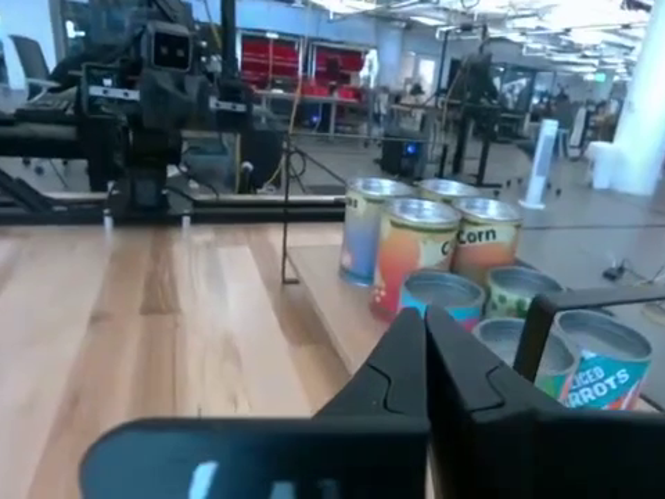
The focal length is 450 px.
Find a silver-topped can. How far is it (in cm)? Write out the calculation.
Position in the image: (370, 191)
Edges: (340, 274), (386, 179)
Size in the image = sqrt((386 - 340)^2 + (274 - 179)^2) = 106 px
True size ≈ 11.4 cm
Distance from the camera = focal length * true size / size in the image = 450 * 11.4 / 106 = 48.4 cm
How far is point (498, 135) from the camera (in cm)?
453.4
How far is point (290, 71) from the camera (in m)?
4.049
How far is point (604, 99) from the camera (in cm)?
448.3
